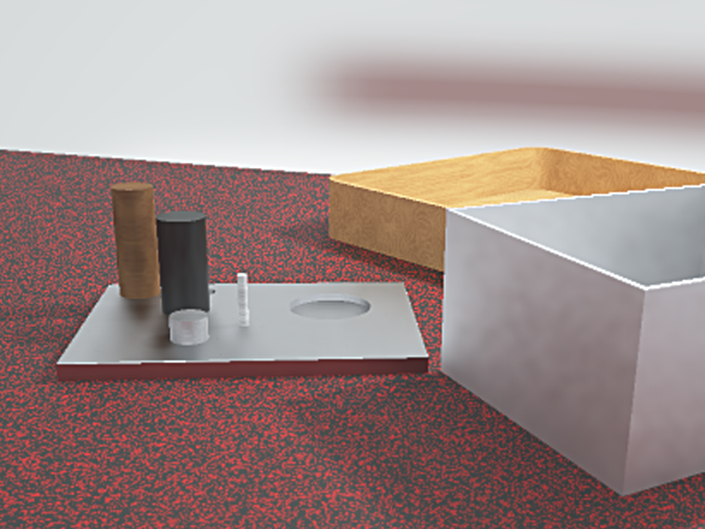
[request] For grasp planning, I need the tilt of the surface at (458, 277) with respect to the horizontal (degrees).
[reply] 90°
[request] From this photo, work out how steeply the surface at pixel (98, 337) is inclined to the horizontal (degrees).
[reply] 0°
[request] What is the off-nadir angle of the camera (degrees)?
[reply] 74°
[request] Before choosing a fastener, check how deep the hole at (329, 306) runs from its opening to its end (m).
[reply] 0.004 metres
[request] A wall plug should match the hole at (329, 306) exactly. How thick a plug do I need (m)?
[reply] 0.050 metres
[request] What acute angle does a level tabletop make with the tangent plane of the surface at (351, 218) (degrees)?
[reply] 90°
